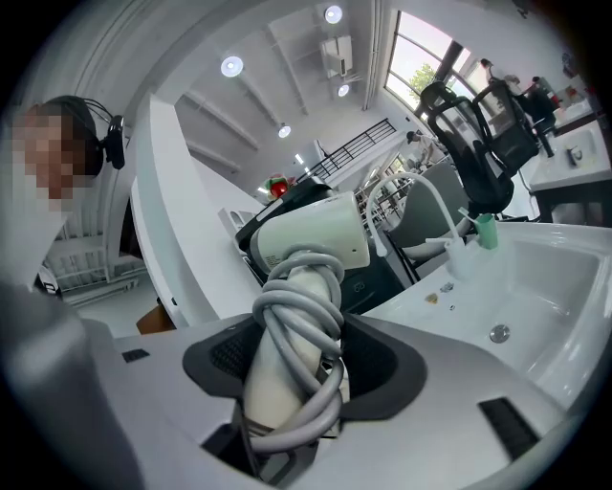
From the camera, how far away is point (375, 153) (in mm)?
4885

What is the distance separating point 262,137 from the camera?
469.6 centimetres

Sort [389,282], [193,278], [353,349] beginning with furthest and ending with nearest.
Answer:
[389,282] → [193,278] → [353,349]

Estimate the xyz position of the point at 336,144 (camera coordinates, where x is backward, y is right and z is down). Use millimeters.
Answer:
(-5714, 1432, -4453)

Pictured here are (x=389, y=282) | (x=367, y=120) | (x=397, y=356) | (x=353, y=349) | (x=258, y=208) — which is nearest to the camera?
(x=397, y=356)

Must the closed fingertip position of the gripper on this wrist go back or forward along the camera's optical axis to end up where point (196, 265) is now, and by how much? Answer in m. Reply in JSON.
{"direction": "forward", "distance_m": 0.275}

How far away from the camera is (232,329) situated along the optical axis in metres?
0.076

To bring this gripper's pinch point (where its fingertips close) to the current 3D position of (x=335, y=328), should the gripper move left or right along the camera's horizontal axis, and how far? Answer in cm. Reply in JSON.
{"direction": "right", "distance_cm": 2.8}

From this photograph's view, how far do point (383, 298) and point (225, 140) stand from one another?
6.087 m

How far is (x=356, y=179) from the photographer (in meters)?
5.756

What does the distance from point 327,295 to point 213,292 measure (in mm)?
419

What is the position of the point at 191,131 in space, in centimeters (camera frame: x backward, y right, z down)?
(-314.8, -354.0, -348.2)

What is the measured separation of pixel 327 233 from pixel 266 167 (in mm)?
6732

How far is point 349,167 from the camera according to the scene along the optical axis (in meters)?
5.283

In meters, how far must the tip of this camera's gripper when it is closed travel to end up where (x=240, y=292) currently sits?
0.447

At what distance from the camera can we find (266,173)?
19.430 feet

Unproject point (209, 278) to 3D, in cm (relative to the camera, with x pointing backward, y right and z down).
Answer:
(-39.9, -29.7, 11.5)

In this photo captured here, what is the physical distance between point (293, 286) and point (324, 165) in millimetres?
6672

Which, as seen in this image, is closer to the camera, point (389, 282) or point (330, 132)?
point (389, 282)

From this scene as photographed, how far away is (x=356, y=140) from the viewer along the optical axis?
5.221m

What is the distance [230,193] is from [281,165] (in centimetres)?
420.8

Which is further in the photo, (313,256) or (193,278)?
(193,278)

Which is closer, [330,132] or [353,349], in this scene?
[353,349]

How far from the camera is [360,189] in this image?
598.6cm

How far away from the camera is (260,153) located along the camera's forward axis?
5230mm

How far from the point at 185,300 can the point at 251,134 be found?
19.705ft

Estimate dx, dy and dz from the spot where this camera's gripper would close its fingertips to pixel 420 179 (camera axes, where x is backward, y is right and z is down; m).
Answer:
(-0.185, 0.302, -0.213)
